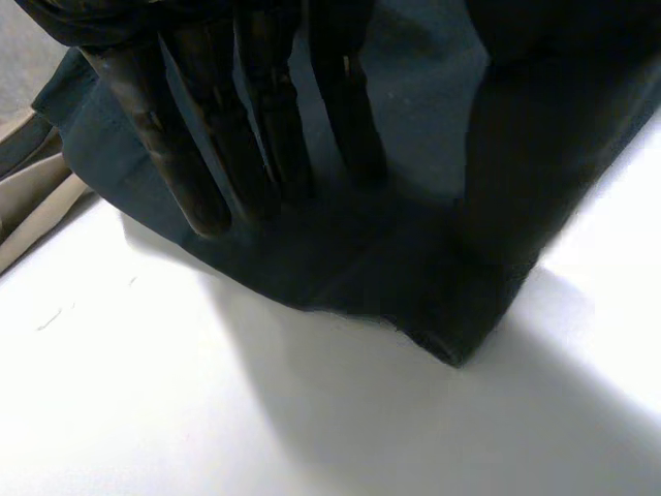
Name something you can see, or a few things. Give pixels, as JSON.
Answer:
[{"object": "cloth", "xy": [413, 269]}]

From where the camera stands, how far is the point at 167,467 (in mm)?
142

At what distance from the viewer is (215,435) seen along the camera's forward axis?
0.144 m

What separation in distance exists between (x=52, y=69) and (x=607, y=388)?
2.542 ft

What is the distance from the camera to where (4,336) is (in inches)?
7.98

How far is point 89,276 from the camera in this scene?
21.4 cm

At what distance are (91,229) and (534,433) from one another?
0.803ft

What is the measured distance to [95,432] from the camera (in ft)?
0.515

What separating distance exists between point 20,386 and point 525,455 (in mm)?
206

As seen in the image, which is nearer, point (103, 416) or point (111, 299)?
point (103, 416)

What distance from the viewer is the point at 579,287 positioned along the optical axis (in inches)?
5.62

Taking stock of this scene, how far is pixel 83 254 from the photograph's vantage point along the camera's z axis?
0.226 meters

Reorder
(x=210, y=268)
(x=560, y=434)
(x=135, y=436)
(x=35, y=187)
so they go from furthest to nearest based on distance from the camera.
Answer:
(x=35, y=187), (x=210, y=268), (x=135, y=436), (x=560, y=434)

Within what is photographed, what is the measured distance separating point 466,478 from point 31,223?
10.95 inches

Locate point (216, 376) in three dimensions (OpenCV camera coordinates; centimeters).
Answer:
(-4.5, 4.9, 15.8)

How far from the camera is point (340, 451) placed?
0.434ft

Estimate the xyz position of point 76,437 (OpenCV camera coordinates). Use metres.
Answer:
(-0.100, 0.073, 0.158)
